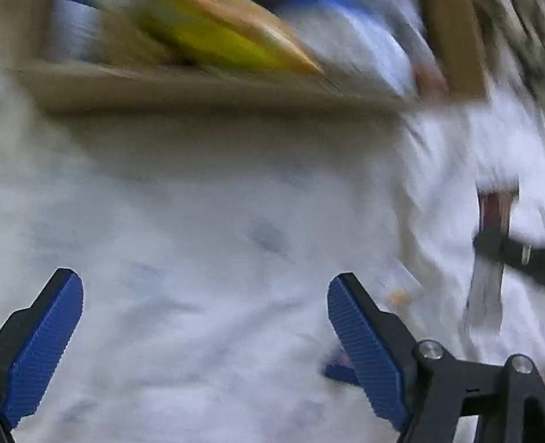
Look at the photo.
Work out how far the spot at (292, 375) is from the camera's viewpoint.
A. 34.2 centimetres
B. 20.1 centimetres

B. 20.1 centimetres

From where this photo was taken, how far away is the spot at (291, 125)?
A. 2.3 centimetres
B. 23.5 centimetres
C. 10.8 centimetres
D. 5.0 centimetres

B. 23.5 centimetres

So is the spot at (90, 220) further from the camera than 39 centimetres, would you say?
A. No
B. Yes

A. No

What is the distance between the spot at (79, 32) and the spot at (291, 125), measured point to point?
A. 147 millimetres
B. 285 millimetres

A. 147 millimetres

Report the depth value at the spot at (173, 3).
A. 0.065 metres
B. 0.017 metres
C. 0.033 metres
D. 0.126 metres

D. 0.126 metres

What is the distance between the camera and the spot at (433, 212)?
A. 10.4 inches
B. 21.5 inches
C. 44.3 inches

A. 10.4 inches

